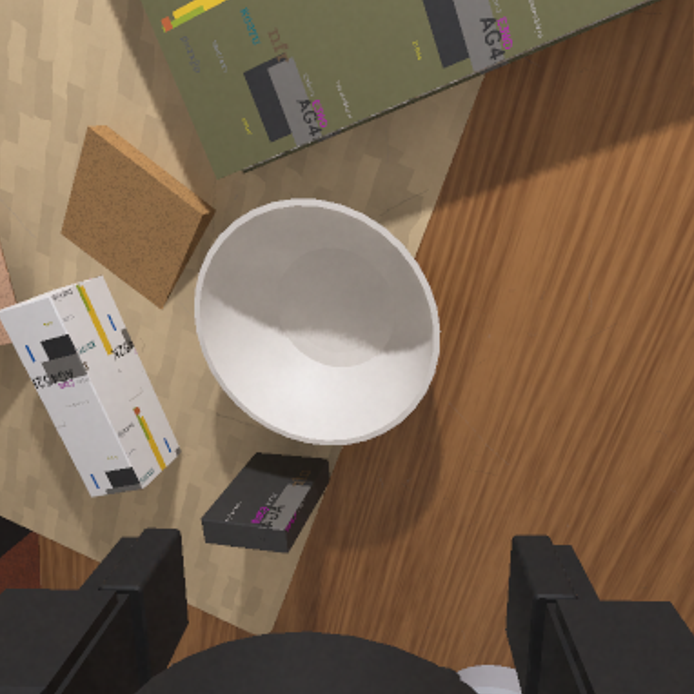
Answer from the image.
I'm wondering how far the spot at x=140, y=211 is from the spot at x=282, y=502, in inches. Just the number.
6.8

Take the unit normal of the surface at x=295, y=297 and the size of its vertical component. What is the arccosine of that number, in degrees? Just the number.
1

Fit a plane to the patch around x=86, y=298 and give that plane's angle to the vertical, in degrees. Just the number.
0

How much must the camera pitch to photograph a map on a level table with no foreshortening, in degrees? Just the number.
26

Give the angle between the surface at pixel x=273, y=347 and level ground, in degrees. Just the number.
42

